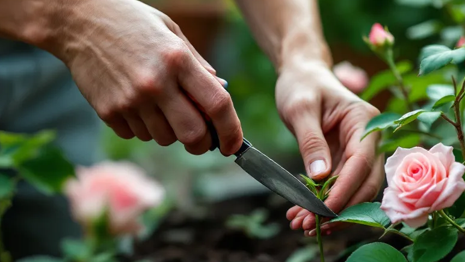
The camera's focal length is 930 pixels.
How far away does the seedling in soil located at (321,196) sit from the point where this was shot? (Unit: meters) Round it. The distance from the camera to the seedling in soil located at (321,196) is 0.67 meters.
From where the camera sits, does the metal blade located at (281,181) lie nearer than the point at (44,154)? No.
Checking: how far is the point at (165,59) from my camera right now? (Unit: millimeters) Along the camera's viewing axis, the point at (165,59) is 626 millimeters out.
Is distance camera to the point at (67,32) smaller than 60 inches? Yes.
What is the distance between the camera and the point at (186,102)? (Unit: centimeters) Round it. Measured from the camera, the point at (186,102) is 65 centimeters away.
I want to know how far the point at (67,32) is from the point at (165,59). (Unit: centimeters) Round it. The point at (165,59) lies at a distance from the point at (67,32) of about 9 centimeters.
